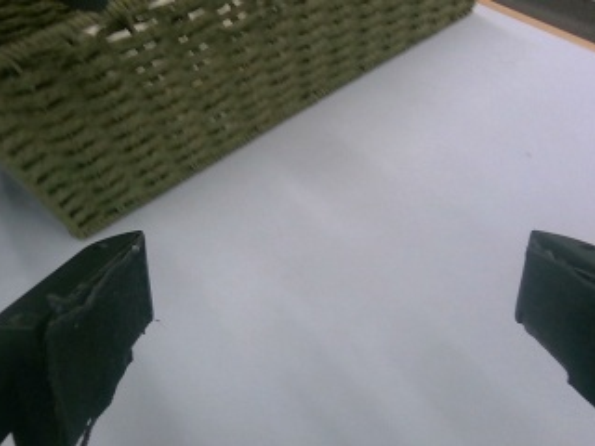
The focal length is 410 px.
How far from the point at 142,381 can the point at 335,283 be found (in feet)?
0.368

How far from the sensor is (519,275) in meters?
0.218

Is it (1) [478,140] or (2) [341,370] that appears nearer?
(2) [341,370]

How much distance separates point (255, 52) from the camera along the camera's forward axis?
24.4 cm

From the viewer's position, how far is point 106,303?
7.3cm

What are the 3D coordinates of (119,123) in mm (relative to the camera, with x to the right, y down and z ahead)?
(-97, -54, 219)

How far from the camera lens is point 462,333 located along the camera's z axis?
0.670 ft

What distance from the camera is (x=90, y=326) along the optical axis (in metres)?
0.069

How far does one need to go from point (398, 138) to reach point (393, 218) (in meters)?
0.068

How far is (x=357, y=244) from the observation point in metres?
0.238

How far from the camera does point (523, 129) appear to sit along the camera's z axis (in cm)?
27.8

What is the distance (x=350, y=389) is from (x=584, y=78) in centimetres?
29.0

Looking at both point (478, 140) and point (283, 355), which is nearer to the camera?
point (283, 355)

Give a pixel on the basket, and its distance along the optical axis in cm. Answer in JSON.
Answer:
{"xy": [185, 91], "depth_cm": 23.1}

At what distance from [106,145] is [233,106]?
0.081 meters

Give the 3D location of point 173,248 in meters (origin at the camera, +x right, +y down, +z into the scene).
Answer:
(-0.075, 0.015, 0.247)

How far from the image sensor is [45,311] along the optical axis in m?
0.061
